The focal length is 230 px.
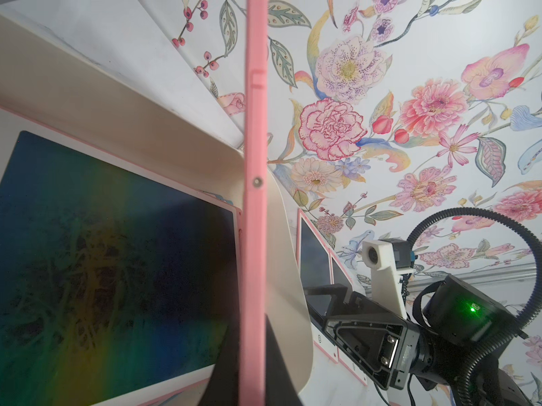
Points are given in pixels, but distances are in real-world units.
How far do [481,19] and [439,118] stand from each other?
0.503 ft

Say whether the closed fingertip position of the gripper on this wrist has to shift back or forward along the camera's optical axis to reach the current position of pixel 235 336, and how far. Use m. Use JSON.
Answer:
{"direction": "back", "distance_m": 0.018}

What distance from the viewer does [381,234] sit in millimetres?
760

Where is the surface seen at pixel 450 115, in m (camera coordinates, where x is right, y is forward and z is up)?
(0.351, 0.482, 0.162)

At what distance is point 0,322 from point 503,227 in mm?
996

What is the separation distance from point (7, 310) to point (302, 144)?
51.1 centimetres

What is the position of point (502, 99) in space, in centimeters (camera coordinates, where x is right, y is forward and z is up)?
(42.3, 45.8, 17.9)

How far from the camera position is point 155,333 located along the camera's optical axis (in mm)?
182

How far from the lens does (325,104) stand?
18.55 inches

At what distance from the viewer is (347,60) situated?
0.42 m

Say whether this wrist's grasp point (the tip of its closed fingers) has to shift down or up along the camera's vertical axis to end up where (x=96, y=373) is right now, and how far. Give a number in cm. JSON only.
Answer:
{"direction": "down", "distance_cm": 5.7}

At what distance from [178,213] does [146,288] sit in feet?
0.26

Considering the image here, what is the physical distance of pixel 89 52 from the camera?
0.746 ft

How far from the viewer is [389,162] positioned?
565 mm

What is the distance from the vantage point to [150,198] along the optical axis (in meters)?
0.21

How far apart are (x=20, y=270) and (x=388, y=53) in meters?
0.53

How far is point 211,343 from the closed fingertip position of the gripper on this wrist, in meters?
0.16

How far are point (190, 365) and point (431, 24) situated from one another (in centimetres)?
54.5

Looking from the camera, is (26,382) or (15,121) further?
(15,121)

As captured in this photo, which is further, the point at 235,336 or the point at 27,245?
the point at 27,245

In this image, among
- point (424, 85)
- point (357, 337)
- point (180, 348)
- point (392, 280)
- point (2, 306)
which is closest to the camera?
point (2, 306)

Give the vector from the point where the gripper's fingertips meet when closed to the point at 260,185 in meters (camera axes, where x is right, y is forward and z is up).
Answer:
(0.006, -0.036, 0.053)

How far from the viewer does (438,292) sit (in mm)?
274

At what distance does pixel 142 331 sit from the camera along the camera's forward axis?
173 mm

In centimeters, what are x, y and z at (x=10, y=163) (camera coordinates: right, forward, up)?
(-17.4, 13.5, 2.4)

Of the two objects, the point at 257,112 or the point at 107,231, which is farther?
the point at 107,231

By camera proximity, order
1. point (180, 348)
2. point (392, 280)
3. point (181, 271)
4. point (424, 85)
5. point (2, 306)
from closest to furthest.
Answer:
point (2, 306)
point (180, 348)
point (181, 271)
point (392, 280)
point (424, 85)
